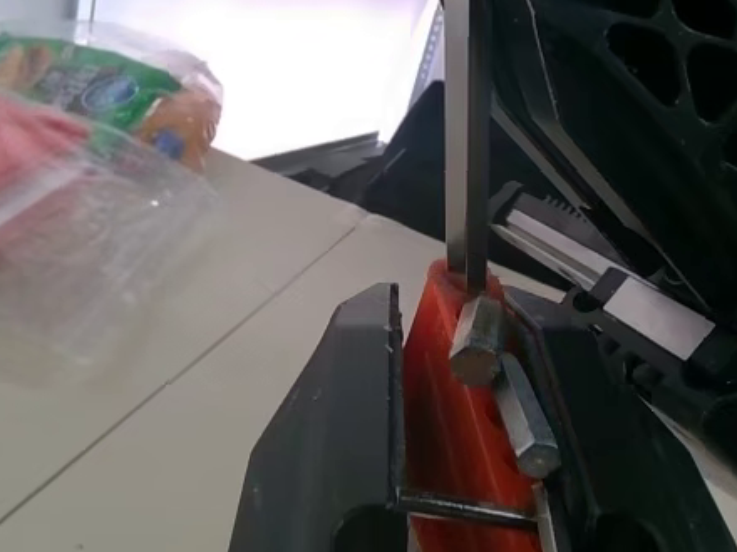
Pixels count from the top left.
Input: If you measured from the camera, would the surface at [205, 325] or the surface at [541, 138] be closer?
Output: The surface at [541, 138]
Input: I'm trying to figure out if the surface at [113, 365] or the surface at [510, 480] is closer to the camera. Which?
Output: The surface at [510, 480]
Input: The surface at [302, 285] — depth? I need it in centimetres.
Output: 52.4cm
